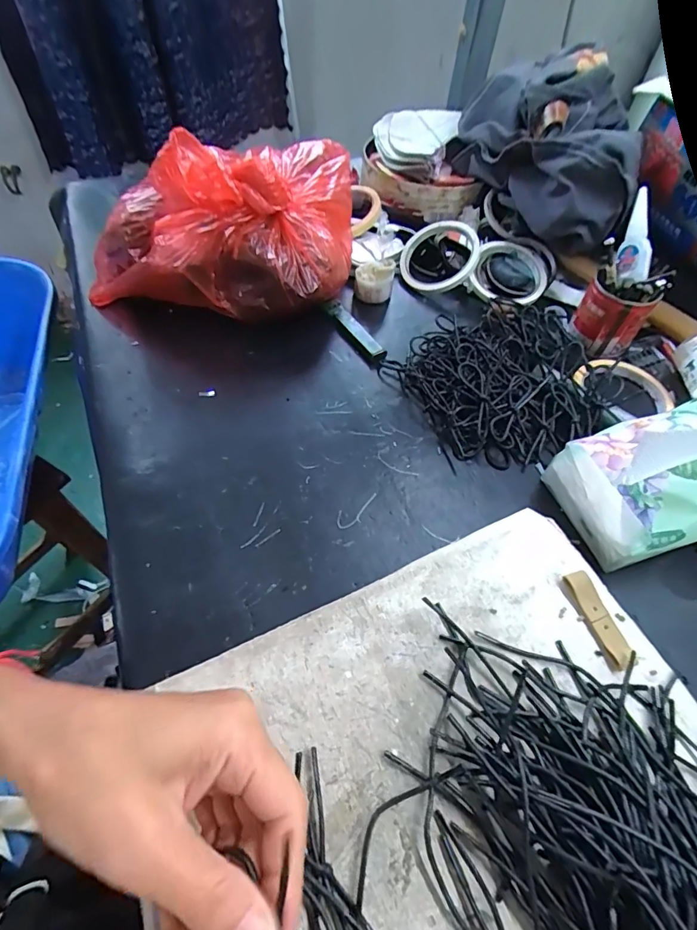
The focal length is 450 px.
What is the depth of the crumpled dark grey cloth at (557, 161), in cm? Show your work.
Edges: (573, 46), (572, 252)
Real size ≈ 23.7 cm
Size in pixels = √((573 - 572)² + (252 - 46)²) = 206 px
Depth = focal length × real size / size in pixels = 450 × 23.7 / 206 = 51.8 cm
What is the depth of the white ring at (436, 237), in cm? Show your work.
Edges: (400, 257), (479, 257)
Real size ≈ 9.2 cm
Size in pixels = 479 - 400 = 79 px
Depth = focal length × real size / size in pixels = 450 × 9.2 / 79 = 52.4 cm
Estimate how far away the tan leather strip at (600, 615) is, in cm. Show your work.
Edges: (571, 573), (627, 668)
Real size ≈ 7.1 cm
Size in pixels = √((627 - 571)² + (668 - 573)²) = 110 px
Depth = focal length × real size / size in pixels = 450 × 7.1 / 110 = 29.0 cm
